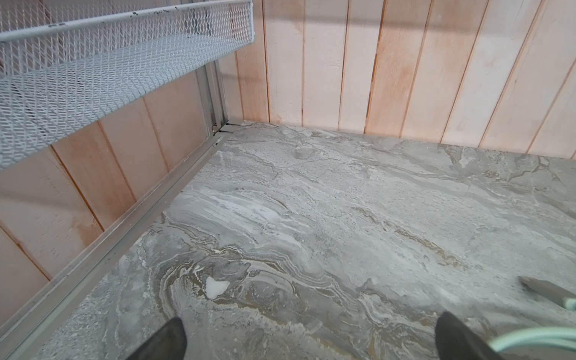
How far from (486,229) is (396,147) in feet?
0.565

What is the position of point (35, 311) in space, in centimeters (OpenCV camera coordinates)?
(-23.3, 11.4, 25.7)

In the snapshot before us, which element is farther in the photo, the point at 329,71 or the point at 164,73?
the point at 329,71

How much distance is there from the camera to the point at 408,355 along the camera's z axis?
176 millimetres

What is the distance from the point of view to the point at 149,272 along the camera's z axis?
0.244m

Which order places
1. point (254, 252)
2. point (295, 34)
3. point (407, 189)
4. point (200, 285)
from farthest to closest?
point (295, 34), point (407, 189), point (254, 252), point (200, 285)

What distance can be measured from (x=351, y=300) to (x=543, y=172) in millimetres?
352

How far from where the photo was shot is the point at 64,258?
0.305m

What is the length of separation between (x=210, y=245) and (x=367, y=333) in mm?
164

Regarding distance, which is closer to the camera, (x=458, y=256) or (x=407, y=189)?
(x=458, y=256)

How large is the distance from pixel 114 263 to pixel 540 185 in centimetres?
50.9

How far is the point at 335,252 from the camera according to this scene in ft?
0.817

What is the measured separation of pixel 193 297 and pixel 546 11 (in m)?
0.536

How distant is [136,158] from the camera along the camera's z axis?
1.240ft

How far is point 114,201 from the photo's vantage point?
354 mm

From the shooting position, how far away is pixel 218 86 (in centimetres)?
49.6

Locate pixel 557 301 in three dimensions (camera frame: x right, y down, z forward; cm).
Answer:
(20.5, 8.6, 17.5)

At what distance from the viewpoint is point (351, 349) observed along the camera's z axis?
18.3cm

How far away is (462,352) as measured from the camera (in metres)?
0.071

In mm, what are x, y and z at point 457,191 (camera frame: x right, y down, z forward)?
(218, 14, 310)

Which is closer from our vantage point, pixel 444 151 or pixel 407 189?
pixel 407 189

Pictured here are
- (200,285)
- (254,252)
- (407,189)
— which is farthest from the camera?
(407,189)

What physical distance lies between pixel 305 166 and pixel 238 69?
236mm
